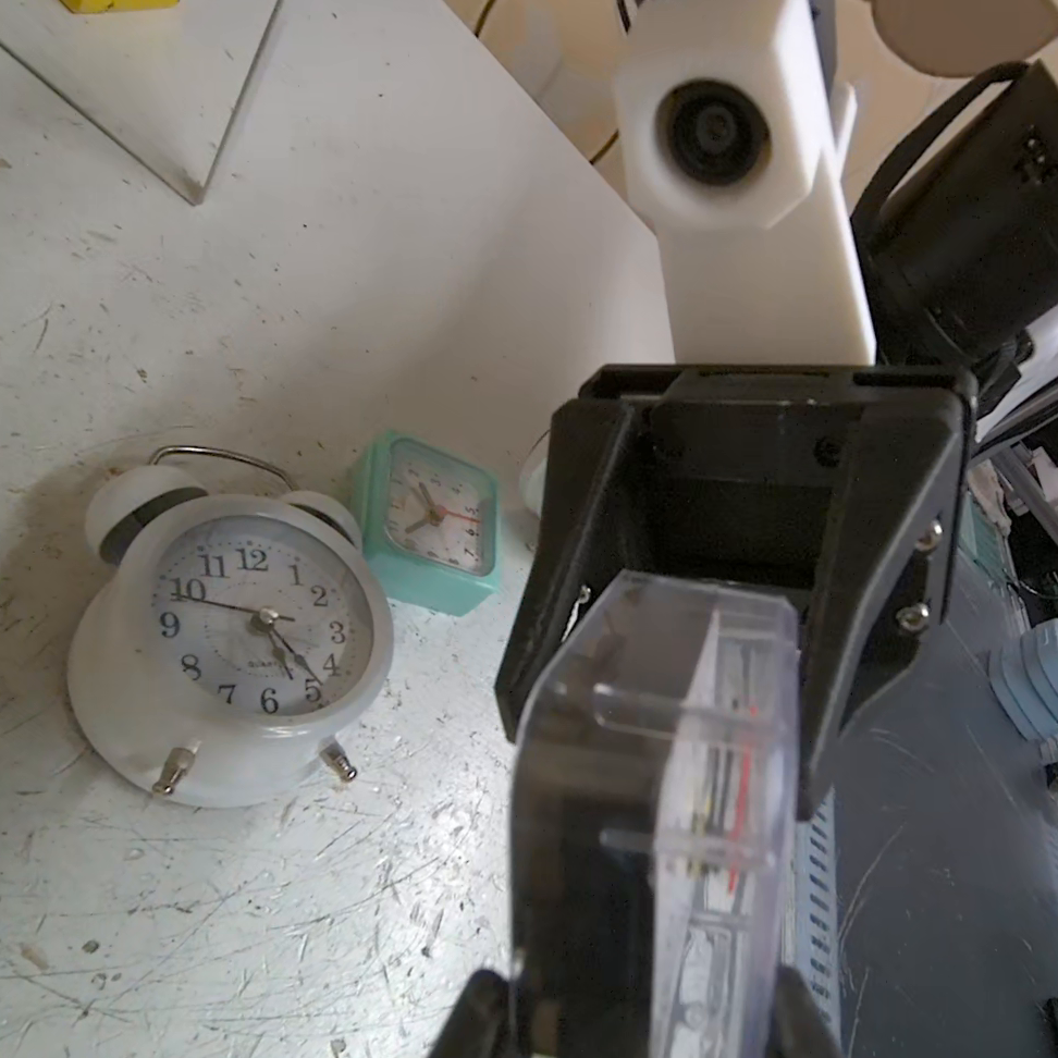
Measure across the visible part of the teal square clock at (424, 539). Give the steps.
Physical span ≈ 6.5 cm
Opposite edges: (421, 605), (430, 446)
Apparent span = √((430 - 421)² + (605 - 446)²) = 159 px
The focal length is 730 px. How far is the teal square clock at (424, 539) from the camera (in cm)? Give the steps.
Depth = focal length · physical span / apparent span = 730 · 6.5 / 159 = 29.8 cm
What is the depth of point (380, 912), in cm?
25.3
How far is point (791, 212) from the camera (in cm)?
15.9
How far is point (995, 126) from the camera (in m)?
0.190
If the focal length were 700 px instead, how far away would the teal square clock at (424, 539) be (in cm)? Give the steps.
Depth = focal length · physical span / apparent span = 700 · 6.5 / 159 = 28.6 cm
